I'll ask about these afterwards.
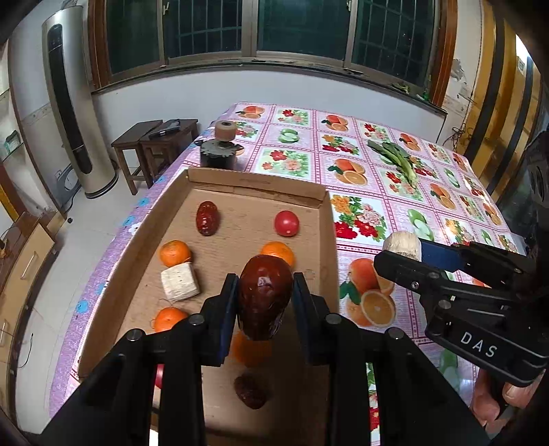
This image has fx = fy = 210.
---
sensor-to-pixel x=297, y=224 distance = 25cm
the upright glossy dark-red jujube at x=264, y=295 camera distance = 10cm
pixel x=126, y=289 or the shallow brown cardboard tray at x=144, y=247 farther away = The shallow brown cardboard tray at x=144, y=247
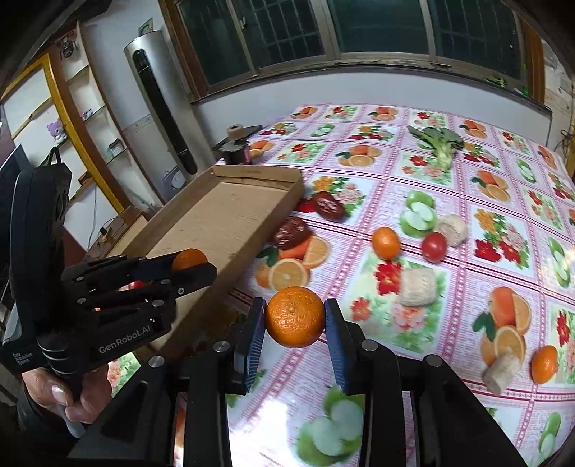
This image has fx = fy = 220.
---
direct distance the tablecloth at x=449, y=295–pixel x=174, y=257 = 26cm
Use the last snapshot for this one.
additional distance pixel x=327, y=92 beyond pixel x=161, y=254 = 84cm
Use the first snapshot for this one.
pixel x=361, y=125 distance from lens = 53cm
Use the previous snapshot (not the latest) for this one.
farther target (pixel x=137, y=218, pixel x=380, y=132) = Pixel x=380, y=132
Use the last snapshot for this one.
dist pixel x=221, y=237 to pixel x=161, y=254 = 11cm
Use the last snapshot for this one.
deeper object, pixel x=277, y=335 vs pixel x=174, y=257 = Pixel x=174, y=257
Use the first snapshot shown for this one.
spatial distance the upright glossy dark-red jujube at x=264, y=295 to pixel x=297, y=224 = 16cm
